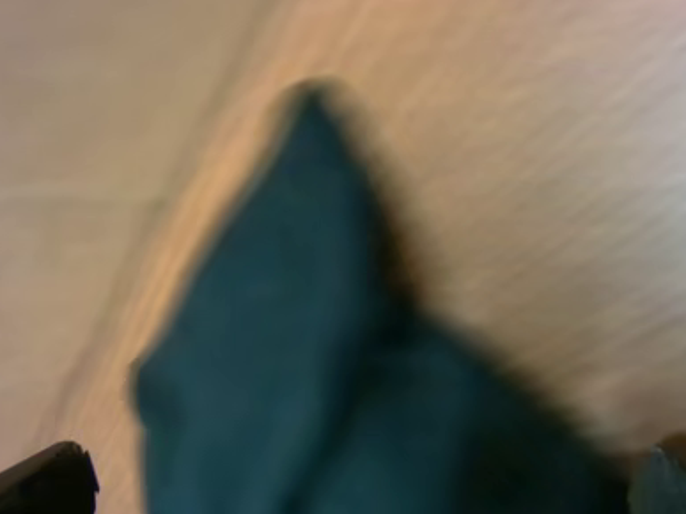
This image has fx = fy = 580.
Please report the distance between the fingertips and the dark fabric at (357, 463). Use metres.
~0.046 m
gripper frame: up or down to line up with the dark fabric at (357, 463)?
down
